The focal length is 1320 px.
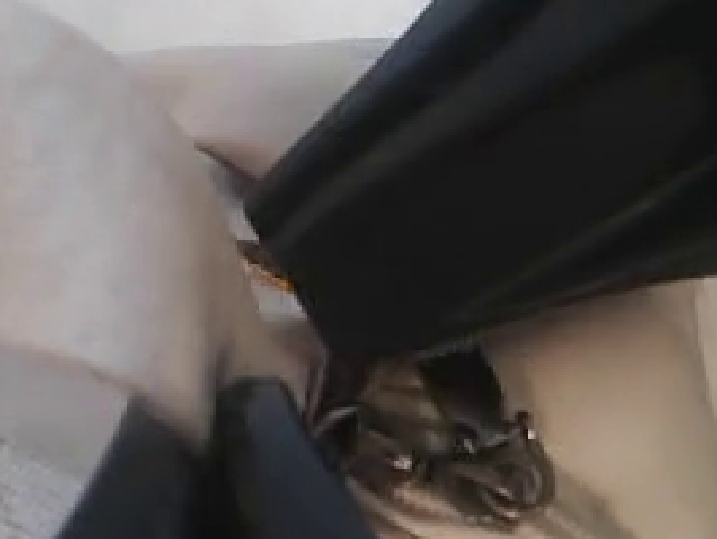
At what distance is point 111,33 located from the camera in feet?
1.302

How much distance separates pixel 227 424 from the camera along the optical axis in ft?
0.347

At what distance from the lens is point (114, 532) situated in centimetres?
8.9

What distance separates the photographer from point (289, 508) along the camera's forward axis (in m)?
0.094

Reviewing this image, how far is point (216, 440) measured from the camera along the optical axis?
0.338ft

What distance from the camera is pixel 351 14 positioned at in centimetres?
47.2
